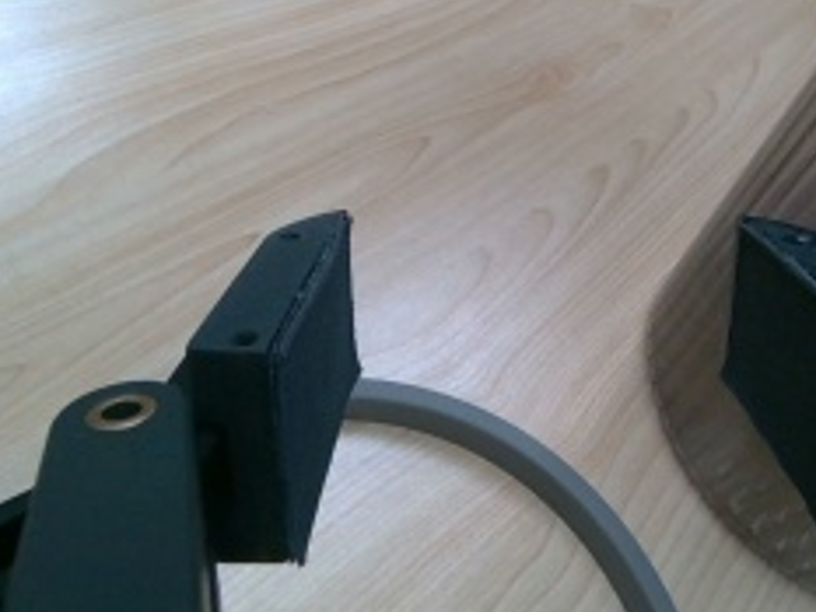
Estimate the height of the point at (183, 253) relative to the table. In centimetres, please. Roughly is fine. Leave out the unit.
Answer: 0
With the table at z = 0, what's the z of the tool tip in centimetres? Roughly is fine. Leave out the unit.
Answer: 16
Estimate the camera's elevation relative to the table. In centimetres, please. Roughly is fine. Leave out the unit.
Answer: 24
